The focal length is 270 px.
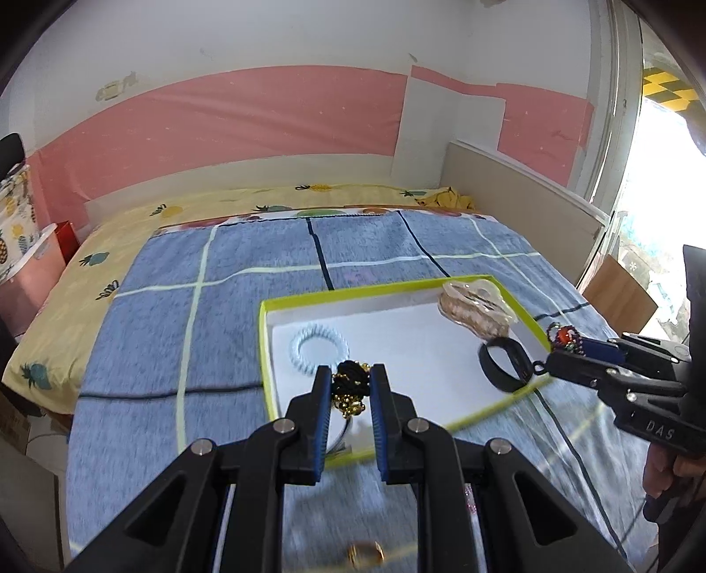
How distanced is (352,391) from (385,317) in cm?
16.9

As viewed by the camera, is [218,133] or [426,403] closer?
[426,403]

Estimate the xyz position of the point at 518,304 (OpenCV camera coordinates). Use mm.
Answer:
(199, 2, 274)

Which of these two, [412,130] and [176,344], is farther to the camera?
[412,130]

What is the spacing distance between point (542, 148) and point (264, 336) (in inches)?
46.68

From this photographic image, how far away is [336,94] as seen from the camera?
0.98 m

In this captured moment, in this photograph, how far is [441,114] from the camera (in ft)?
3.69

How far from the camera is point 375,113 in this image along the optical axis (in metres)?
1.08

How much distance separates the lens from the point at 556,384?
22.7cm

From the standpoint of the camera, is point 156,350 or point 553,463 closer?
point 553,463

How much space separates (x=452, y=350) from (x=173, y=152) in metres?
1.38

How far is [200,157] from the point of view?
1003 mm

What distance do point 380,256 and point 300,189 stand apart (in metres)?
1.04

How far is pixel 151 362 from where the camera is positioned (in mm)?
205

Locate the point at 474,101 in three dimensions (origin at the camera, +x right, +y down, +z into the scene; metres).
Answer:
(0.645, -1.040, 1.002)

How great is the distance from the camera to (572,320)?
0.31m

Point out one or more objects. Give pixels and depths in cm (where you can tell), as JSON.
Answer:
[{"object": "yellow pineapple sheet", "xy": [132, 229], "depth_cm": 90.3}, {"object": "headboard", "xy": [521, 189], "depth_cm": 86.7}, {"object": "gold ring", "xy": [366, 553]}, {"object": "black bangle", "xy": [503, 363]}, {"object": "pale blue spiral hair tie", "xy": [318, 347]}]

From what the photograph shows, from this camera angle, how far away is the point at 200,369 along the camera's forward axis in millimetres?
210
